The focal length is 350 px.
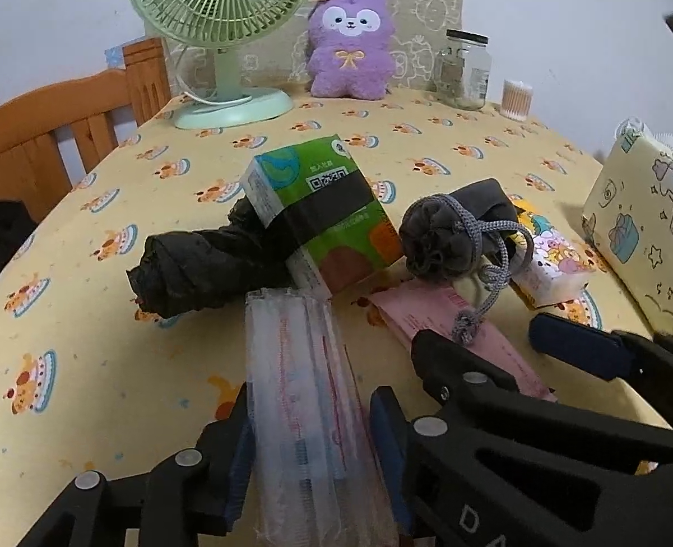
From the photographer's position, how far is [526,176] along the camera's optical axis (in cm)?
30.7

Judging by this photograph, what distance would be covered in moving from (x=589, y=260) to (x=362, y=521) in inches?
9.27

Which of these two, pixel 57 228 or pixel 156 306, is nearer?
pixel 156 306

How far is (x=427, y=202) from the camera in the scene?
15.4 cm

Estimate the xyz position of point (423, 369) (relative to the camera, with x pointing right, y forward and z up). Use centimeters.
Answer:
(3.2, 11.9, -3.4)

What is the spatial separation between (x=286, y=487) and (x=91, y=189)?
0.330 m

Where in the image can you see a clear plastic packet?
(313, 427)

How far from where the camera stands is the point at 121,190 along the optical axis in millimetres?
263

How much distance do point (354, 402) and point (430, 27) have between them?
0.677m

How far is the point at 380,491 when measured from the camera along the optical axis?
0.088 meters

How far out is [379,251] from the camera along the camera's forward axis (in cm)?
16.3

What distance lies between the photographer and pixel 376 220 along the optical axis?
166 mm

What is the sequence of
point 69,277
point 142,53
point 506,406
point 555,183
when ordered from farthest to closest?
point 142,53 > point 555,183 > point 69,277 > point 506,406

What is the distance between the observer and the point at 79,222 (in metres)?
0.225

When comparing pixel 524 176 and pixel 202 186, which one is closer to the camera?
pixel 202 186

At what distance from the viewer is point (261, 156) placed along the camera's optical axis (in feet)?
0.474

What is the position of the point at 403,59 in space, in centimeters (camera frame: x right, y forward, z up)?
(13.3, 55.9, 41.0)

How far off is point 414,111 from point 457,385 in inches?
18.41
